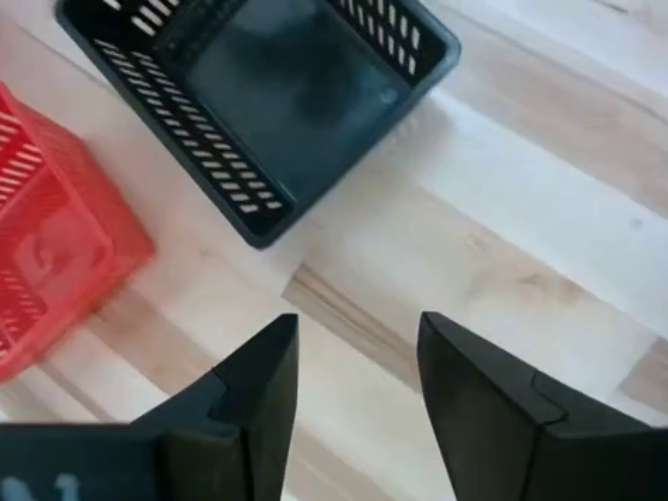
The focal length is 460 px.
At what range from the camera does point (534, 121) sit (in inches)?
8.47

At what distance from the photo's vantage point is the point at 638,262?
208mm

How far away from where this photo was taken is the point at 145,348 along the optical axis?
267 mm

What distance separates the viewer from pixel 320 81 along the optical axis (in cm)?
23.7

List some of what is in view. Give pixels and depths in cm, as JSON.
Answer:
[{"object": "black basket", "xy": [262, 95], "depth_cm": 24.5}]

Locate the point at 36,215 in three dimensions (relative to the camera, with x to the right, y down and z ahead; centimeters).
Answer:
(-18.8, -2.2, 27.9)

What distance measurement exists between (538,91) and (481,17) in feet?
0.14

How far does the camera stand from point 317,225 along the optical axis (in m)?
0.24

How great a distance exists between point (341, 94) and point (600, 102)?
119 millimetres

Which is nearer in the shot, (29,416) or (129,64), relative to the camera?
(129,64)

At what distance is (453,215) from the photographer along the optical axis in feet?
0.74

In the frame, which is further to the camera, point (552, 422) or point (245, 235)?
point (245, 235)

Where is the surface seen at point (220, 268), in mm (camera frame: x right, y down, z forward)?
(-64, 10, 254)

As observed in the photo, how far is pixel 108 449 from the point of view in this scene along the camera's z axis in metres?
0.03

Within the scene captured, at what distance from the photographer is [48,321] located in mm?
213

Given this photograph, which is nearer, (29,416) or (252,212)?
(252,212)

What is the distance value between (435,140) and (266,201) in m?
0.09

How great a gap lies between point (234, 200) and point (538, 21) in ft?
0.53
